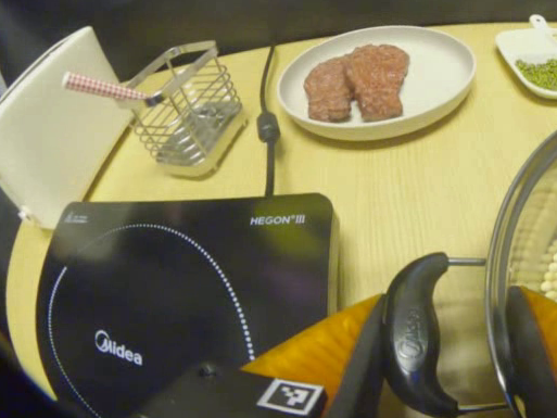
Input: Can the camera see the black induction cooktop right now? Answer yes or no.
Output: yes
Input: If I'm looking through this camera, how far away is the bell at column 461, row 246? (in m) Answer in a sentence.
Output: This image doesn't seem to have a bell in it.
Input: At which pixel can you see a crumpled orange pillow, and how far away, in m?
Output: I can't find the crumpled orange pillow in this picture.
